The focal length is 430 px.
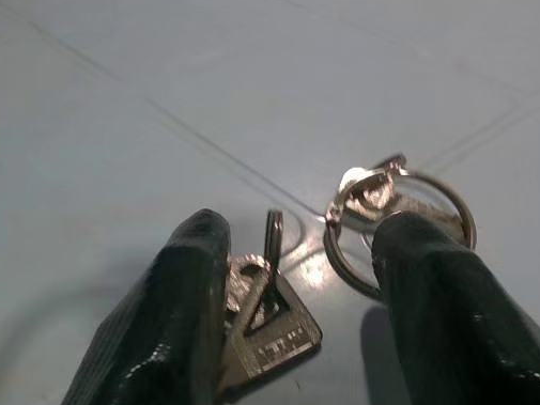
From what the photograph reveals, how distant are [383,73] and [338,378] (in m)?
0.129

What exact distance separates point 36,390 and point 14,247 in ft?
0.144

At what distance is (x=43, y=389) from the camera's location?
9.4 cm

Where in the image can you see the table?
(49, 80)

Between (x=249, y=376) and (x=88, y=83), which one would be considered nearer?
(x=249, y=376)

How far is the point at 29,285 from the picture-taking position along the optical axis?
11.1 centimetres

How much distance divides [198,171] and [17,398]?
0.254 feet

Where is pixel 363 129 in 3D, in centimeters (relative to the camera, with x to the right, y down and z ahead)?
(3.2, -2.5, 15.3)

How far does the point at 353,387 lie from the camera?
0.305ft

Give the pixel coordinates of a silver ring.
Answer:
(469, 217)

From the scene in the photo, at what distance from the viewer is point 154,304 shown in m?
0.066

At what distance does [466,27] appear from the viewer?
20.6 cm

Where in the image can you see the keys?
[275, 327]

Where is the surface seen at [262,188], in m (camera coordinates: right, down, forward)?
(-0.002, -0.004, 0.134)

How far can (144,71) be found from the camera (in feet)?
0.602

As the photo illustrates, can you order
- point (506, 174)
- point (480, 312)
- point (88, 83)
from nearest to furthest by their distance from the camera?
1. point (480, 312)
2. point (506, 174)
3. point (88, 83)

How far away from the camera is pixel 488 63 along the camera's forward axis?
184 mm

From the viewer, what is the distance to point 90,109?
0.542 feet

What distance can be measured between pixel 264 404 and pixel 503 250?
0.073 metres

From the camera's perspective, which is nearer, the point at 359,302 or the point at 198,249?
the point at 198,249
